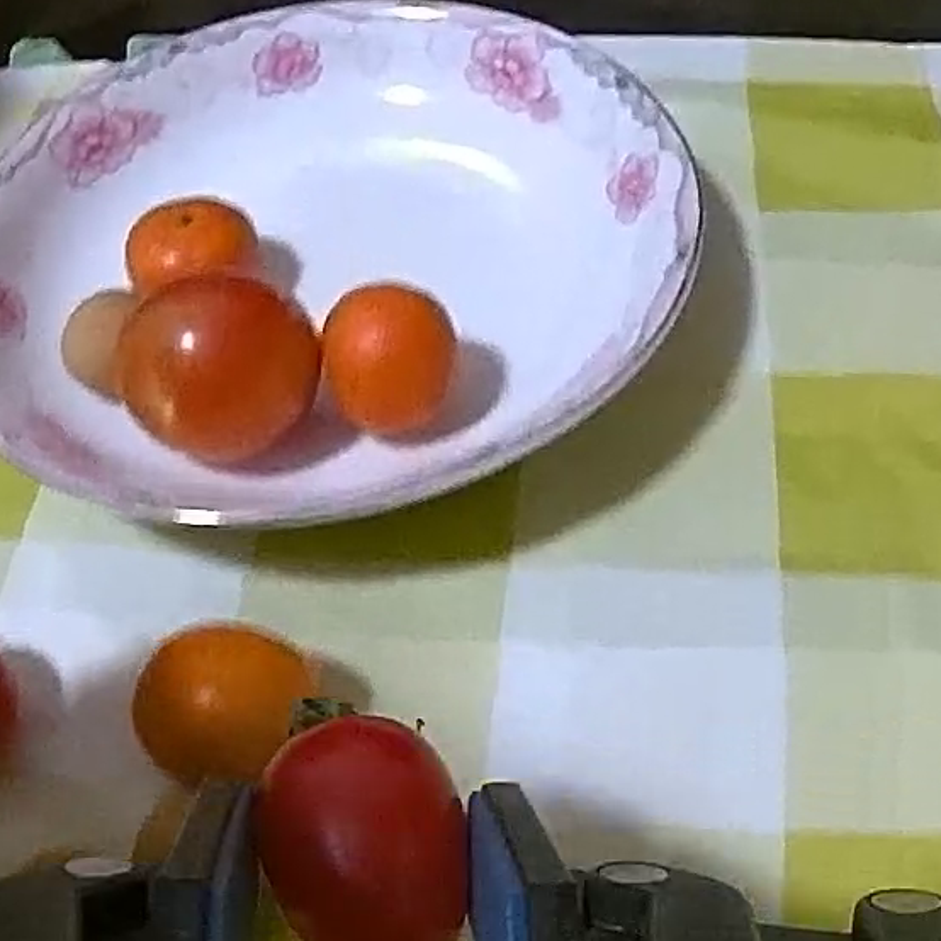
object width the cherry tomato at pixel (x=216, y=354): 4.1 cm
width of the orange at pixel (x=386, y=338): 2.8 cm
the cherry tomato at pixel (x=216, y=354) distance to camera: 25.6 cm
